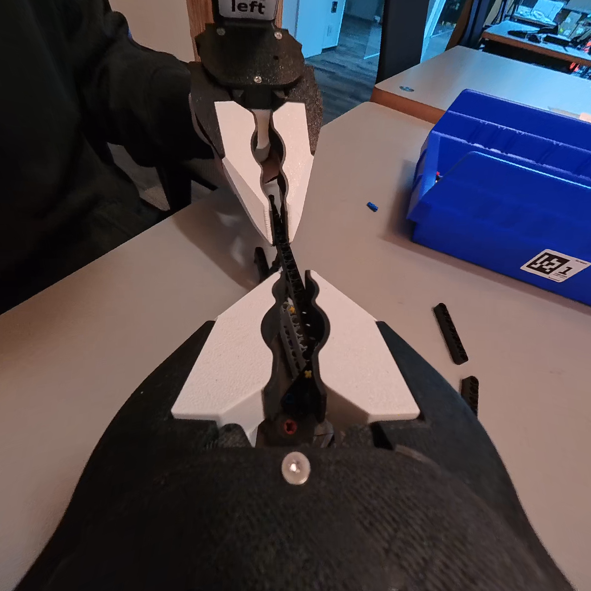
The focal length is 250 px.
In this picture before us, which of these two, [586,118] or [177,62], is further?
[586,118]

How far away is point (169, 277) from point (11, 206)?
4.66 inches

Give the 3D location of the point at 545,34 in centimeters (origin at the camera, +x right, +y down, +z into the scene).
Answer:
(203.7, -213.3, 202.2)

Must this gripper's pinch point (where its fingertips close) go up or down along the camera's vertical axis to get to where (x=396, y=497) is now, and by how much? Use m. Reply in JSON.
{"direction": "down", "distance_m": 0.052}

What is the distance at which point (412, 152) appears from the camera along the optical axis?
0.431m

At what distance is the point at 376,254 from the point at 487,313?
0.387 ft

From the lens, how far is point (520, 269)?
0.850ft

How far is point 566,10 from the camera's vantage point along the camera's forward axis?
3.925 meters

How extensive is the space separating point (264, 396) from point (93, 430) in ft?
0.453

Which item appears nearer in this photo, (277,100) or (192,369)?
(192,369)

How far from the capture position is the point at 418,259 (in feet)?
0.881

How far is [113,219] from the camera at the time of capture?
0.259 m

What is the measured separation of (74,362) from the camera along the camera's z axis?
0.531 ft

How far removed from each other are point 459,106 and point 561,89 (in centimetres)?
99.5

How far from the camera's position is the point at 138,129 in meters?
0.288

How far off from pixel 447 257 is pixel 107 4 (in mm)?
471

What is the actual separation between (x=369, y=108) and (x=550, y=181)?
0.471 metres

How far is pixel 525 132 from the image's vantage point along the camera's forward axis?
323mm

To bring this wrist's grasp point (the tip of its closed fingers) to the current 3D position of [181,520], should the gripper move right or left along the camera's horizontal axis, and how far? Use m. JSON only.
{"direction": "left", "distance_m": 0.020}

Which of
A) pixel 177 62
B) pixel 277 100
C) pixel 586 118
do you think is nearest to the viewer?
pixel 277 100

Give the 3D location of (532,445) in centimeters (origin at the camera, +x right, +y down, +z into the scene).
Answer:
(16.3, 10.4, 17.1)

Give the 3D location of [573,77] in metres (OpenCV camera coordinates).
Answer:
(1.199, -0.939, 1.068)

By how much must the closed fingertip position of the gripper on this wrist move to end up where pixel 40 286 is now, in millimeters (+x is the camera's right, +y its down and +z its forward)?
(-205, 7, 47)

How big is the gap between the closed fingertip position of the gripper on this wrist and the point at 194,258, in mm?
120

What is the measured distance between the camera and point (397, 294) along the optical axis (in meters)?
0.236

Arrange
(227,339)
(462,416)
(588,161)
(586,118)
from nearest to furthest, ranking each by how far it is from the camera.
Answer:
(462,416) < (227,339) < (588,161) < (586,118)
